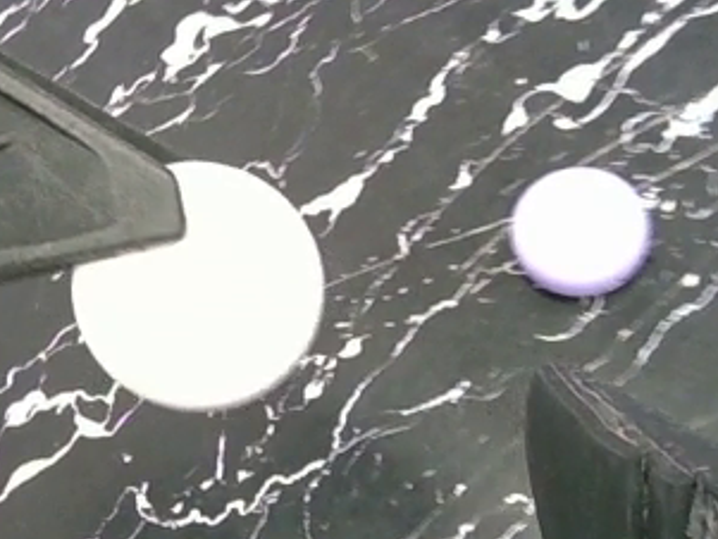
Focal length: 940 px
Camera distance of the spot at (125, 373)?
0.182 m

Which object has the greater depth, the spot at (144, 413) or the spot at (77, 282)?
The spot at (144, 413)

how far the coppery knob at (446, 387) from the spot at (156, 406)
I can't see the coppery knob here.

